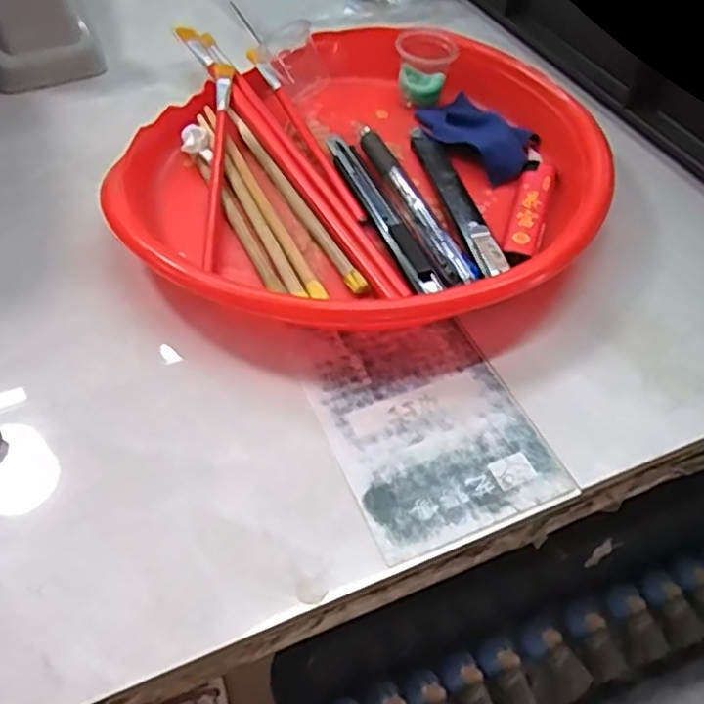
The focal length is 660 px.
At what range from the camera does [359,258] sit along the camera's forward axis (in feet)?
1.05

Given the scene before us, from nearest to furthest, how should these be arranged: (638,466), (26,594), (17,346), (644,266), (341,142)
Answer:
(26,594) → (638,466) → (17,346) → (644,266) → (341,142)

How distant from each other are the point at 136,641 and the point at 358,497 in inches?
3.53

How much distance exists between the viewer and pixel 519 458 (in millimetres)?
262

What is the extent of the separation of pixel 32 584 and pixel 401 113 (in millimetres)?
326

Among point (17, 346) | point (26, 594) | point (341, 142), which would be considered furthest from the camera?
point (341, 142)

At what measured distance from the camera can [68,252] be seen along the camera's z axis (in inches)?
13.31

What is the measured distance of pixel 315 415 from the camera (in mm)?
272

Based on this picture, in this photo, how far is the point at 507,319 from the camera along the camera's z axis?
30.6 centimetres

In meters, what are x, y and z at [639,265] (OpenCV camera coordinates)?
(0.144, -0.043, 0.331)

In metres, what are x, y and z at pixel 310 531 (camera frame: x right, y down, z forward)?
(-0.015, 0.066, 0.242)

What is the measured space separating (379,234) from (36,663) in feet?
0.76

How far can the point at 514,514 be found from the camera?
0.809 feet

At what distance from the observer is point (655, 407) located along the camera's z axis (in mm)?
277

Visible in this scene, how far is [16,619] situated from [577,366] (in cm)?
23.8

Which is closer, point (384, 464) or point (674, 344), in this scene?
point (384, 464)

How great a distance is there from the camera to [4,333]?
296 millimetres

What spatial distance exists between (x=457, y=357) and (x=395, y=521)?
84 millimetres

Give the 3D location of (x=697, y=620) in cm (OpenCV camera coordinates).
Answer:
(23.5, 18.2, 44.8)

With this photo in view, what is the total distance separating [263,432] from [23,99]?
308 millimetres

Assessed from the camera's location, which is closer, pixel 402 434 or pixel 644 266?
pixel 402 434

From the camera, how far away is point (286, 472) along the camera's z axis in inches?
10.10

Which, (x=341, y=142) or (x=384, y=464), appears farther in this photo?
(x=341, y=142)
